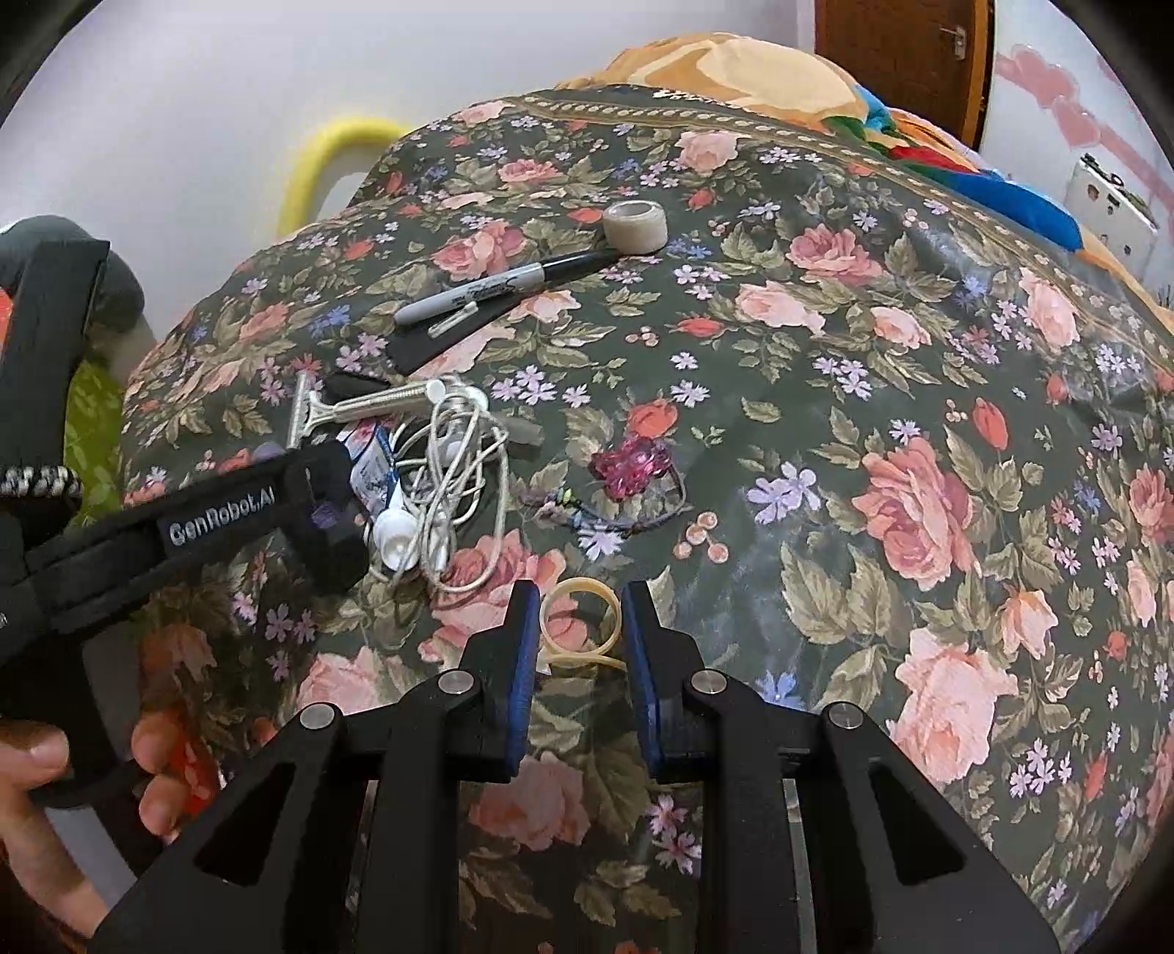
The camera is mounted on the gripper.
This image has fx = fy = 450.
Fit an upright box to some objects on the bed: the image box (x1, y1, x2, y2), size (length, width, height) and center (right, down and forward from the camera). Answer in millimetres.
1. white cable: [390, 376, 508, 595]; [75, 47, 20]; [-48, 1, 161] mm

